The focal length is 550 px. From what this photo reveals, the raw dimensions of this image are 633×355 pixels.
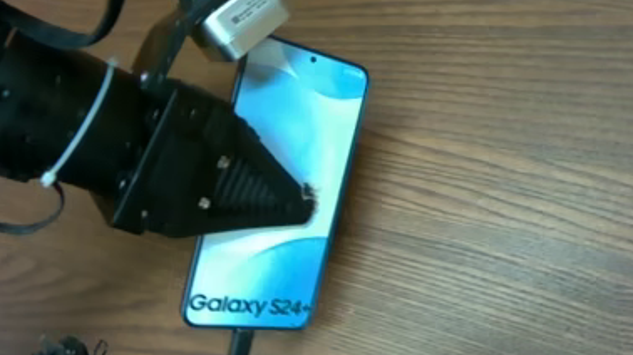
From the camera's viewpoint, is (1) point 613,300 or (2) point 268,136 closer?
(2) point 268,136

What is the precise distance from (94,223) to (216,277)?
20.3 centimetres

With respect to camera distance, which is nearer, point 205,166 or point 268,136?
point 205,166

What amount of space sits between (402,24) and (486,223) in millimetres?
168

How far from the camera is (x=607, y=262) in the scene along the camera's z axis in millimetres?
333

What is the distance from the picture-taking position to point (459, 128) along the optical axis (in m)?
0.384

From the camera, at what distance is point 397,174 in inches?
15.32

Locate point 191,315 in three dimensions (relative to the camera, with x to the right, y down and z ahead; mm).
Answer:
(-64, 72, 294)

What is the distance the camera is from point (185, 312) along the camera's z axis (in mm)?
294

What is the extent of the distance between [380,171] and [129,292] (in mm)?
212

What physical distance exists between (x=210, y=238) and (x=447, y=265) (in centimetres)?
16.3

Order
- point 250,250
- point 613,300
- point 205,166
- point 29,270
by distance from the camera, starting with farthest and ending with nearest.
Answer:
point 29,270 → point 613,300 → point 250,250 → point 205,166

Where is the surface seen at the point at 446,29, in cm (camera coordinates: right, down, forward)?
(10.0, -11.3, 40.6)

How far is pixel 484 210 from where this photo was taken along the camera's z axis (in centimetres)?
36.4

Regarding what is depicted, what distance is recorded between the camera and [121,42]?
49.5 centimetres

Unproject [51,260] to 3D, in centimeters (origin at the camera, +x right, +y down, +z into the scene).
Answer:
(-21.0, 6.6, 45.9)

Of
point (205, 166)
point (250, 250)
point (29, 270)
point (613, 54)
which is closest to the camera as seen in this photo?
point (205, 166)

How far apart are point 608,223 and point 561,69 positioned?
0.375ft

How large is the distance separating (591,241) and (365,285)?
15.4 cm

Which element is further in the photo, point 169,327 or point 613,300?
point 169,327

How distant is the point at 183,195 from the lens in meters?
0.250

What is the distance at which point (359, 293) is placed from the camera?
1.235 feet

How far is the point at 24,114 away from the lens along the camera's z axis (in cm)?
22.4
